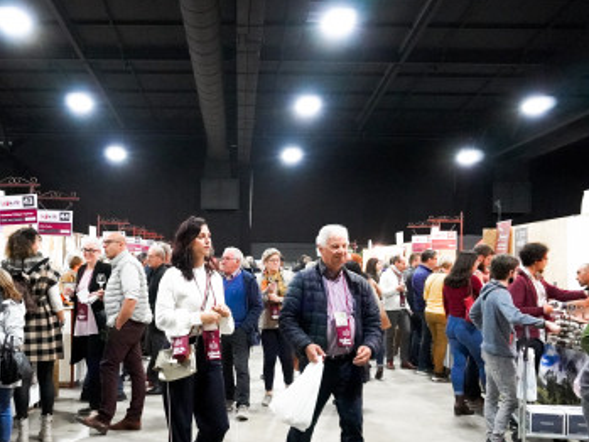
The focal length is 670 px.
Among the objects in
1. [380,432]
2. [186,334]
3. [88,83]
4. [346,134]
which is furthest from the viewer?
[346,134]

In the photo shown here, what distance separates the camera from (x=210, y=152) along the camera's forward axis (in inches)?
688

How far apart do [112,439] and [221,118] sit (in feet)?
29.9

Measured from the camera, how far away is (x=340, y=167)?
19472mm

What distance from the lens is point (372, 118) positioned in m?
17.3

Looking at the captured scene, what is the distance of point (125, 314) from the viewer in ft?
16.4

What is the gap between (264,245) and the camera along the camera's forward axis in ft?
64.5

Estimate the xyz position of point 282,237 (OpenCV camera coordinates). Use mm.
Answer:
(-367, 463, 19545)

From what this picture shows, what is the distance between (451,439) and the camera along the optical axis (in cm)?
582

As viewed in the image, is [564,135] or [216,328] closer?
[216,328]

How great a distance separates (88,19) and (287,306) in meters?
7.67

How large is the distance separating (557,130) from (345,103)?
4462 millimetres

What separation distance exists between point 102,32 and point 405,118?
8.77 meters

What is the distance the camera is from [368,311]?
4227 millimetres

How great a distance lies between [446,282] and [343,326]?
9.18 feet

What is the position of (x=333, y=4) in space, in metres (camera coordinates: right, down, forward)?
(0.53, -3.03, 9.51)

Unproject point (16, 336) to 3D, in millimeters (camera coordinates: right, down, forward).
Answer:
(-1893, 791, 4370)

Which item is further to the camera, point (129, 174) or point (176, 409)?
point (129, 174)

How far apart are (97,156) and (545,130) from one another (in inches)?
447

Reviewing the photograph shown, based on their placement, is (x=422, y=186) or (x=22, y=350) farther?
(x=422, y=186)

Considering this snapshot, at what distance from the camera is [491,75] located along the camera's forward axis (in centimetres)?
1368

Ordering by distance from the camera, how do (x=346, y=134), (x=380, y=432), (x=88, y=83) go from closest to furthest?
(x=380, y=432) → (x=88, y=83) → (x=346, y=134)

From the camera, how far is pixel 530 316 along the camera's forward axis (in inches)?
209
